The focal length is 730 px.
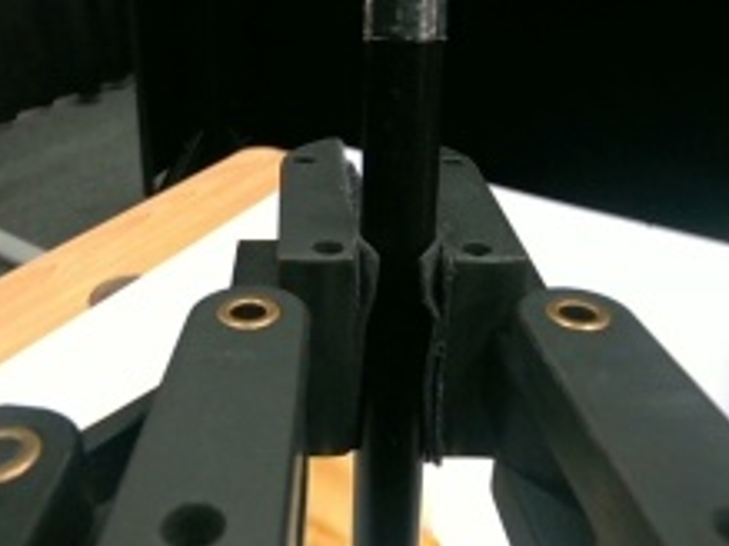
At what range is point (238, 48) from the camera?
1147mm

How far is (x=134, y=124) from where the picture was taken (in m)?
2.401

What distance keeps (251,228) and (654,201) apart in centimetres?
48.0

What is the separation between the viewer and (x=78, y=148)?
7.226ft

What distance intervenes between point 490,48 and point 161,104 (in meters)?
0.828

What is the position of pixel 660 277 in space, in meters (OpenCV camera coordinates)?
(0.190, 0.003, 0.476)

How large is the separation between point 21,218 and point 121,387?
1.649 metres

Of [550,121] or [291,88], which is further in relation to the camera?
[291,88]

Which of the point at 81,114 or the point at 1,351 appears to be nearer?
the point at 1,351

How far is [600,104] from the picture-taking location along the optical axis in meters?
0.776

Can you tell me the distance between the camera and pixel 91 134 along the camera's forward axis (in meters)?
2.309

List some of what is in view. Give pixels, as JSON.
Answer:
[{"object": "cup", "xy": [334, 524]}, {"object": "pen", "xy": [404, 168]}]

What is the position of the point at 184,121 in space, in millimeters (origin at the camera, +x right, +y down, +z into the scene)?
(-360, -303, 1413)

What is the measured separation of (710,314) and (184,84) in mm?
1154

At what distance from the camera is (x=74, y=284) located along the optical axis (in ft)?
1.519

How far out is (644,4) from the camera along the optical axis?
0.714 meters

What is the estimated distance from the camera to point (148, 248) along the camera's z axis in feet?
1.667

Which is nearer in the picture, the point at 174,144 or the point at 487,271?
the point at 487,271
